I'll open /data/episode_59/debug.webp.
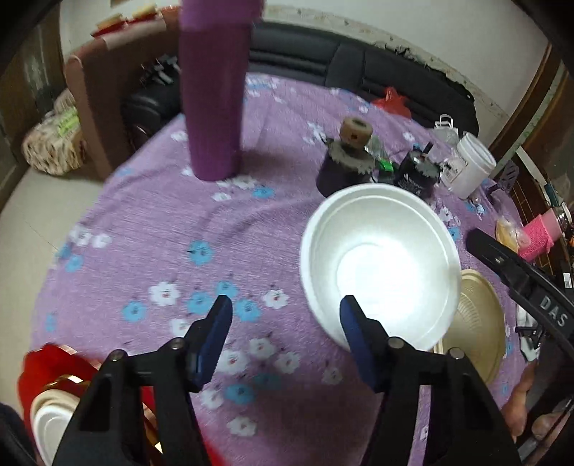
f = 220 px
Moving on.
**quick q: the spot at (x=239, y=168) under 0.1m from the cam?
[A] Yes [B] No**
[B]

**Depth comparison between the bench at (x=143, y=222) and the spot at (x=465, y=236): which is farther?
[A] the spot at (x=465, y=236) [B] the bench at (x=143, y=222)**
[A]

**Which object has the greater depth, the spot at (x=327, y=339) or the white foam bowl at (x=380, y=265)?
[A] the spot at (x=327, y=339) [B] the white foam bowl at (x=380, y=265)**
[B]

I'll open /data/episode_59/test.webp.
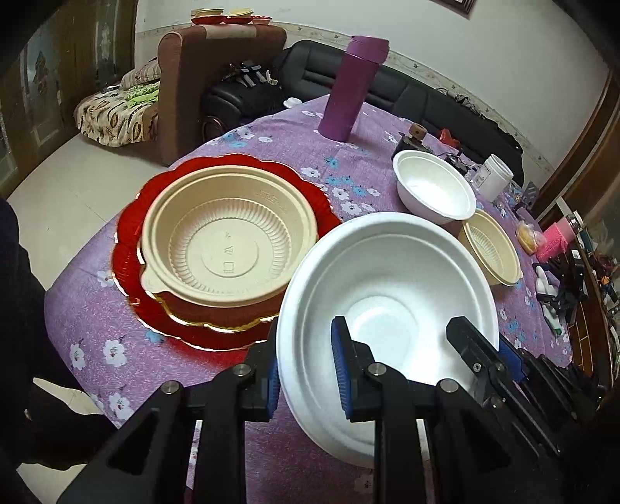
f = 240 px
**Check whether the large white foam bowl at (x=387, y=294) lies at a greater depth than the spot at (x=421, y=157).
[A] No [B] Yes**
[A]

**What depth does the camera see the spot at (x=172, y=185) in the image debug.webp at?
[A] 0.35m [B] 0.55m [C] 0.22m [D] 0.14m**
[C]

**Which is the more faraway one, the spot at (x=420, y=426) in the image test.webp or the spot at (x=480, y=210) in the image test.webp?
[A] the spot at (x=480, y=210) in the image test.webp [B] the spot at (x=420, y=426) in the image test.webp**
[A]

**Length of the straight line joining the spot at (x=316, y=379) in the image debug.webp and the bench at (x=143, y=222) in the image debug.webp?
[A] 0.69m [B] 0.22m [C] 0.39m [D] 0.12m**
[B]

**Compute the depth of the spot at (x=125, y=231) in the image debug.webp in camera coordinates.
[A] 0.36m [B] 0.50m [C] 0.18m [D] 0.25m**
[C]

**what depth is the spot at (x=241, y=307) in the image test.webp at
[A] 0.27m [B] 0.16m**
[B]

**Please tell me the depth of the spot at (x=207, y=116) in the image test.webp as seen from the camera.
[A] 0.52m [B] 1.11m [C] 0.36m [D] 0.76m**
[B]

